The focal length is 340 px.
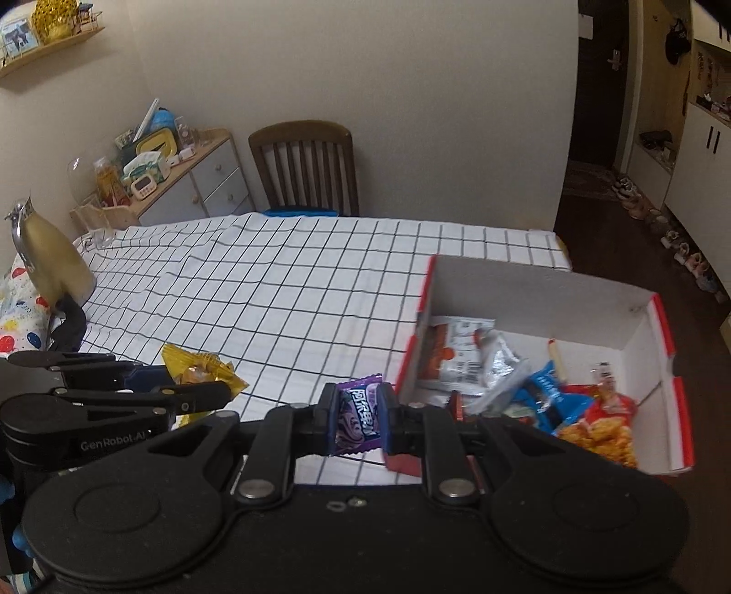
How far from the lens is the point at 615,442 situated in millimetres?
223

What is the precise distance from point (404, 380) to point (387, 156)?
3.435 feet

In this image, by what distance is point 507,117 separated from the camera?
0.91 m

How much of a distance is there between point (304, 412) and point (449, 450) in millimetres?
45

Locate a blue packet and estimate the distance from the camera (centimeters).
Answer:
(548, 389), 28.3 centimeters

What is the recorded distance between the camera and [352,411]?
0.13 meters

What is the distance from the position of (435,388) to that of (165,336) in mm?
398

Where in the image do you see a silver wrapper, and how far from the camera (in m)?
[500,361], 0.327 m

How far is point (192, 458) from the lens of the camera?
0.06 meters

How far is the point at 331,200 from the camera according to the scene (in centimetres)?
119.7

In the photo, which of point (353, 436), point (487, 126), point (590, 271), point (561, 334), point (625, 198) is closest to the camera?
point (353, 436)

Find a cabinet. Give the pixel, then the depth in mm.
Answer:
(206, 183), 1029 mm

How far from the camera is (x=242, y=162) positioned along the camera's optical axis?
1212mm

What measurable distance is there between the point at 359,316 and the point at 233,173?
103.2 cm

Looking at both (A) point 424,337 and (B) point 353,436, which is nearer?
(B) point 353,436

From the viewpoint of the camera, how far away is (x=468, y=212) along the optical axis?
3.984ft

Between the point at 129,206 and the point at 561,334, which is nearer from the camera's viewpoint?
the point at 561,334

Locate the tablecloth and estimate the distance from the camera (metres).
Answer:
[274, 283], 0.508 metres

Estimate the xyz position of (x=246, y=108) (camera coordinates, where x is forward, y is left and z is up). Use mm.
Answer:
(1038, 412, 741)

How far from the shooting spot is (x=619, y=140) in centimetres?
187.3

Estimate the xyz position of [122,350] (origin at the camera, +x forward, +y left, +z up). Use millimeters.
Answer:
(452, 384, -63)

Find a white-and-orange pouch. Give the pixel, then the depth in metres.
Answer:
[450,352], 0.345 metres

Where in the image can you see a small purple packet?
(359,414)
